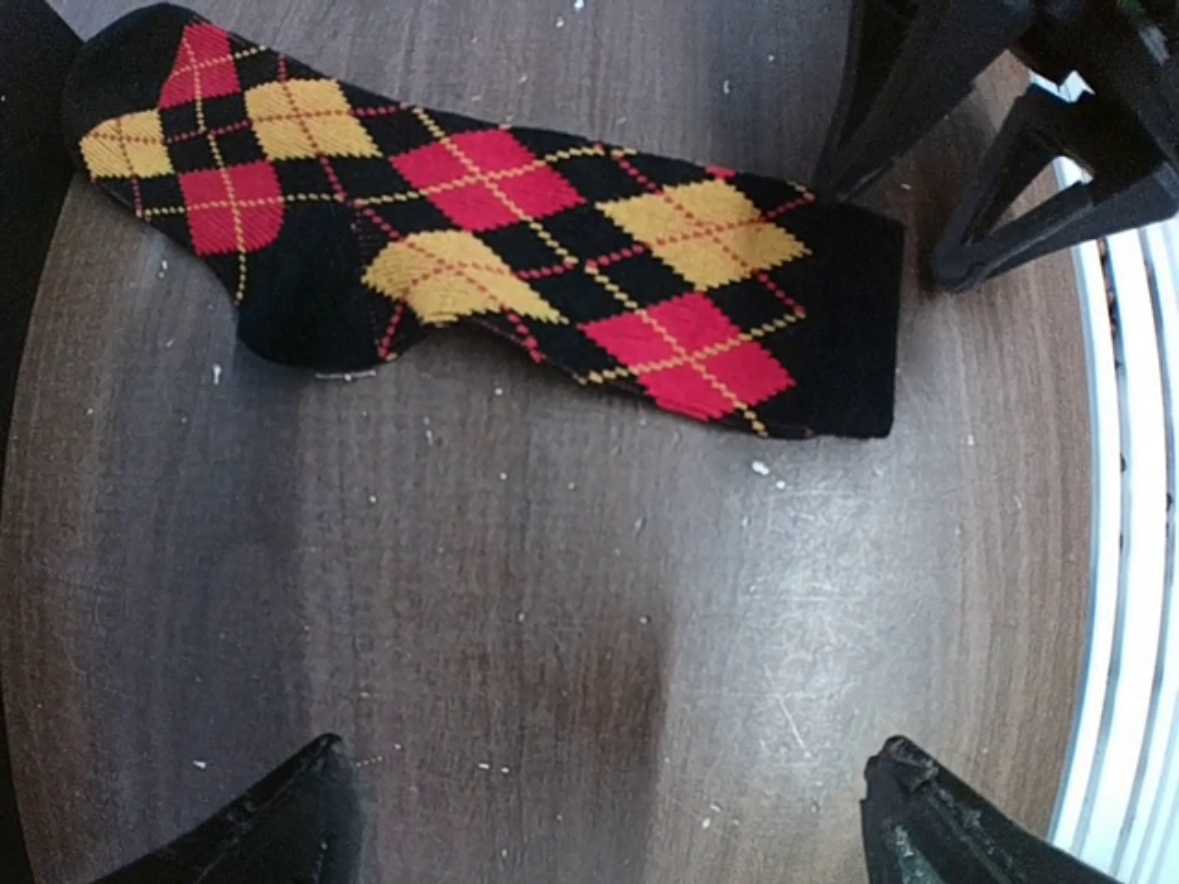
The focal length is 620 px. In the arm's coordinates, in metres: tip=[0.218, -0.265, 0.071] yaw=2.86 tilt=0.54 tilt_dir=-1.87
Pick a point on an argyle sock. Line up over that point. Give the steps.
Argyle sock: at (361, 220)
Going straight down, the gripper lands at: (608, 688)
Offset right in the picture ≈ -0.071 m
Offset up in the picture ≈ 0.128 m
Picture right, in the arm's axes = (cos(yaw), sin(yaw)) = (cos(2.86), sin(2.86)) = (-0.961, 0.278)
Picture up, in the arm's axes = (-sin(yaw), cos(yaw)) = (-0.278, -0.961)
Move = offset right · picture right + offset up · picture up = -0.071 · (-0.961, 0.278) + 0.128 · (-0.278, -0.961) = (0.033, -0.143) m
Target = tip + move = (0.218, -0.265) + (0.033, -0.143) = (0.251, -0.408) m
Distance to move = √(0.033² + (-0.143)²) = 0.147 m
Lined up before the move (within 0.02 m)? 0.147 ≥ 0.02, so no
